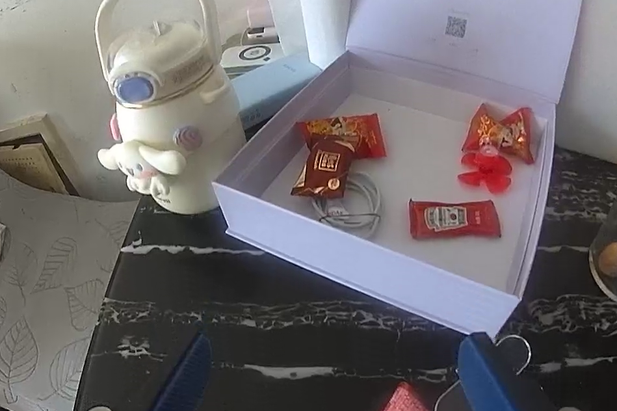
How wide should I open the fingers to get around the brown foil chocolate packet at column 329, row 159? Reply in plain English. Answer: From the image, the width of the brown foil chocolate packet at column 329, row 159 is estimated at 3.5 cm.
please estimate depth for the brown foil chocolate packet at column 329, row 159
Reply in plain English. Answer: From where the picture was taken, the brown foil chocolate packet at column 329, row 159 is about 32.0 cm away.
